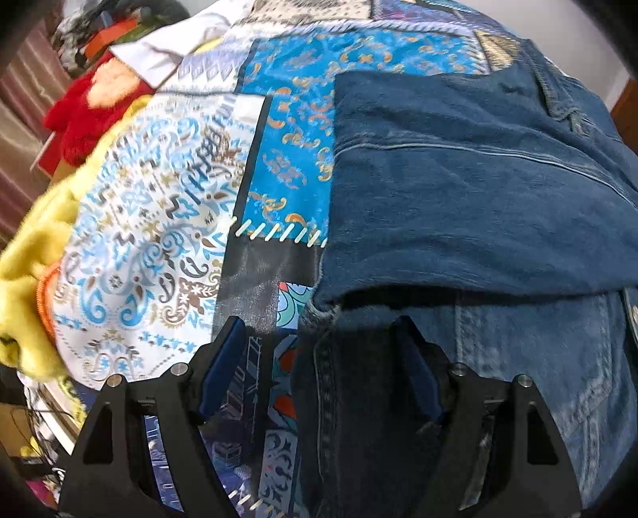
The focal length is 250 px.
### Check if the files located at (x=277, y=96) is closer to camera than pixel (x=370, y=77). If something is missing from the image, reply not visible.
not visible

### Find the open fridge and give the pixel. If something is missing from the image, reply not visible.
not visible

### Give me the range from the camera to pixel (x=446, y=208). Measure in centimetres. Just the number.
12.0

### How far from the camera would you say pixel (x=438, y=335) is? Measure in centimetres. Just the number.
10.3

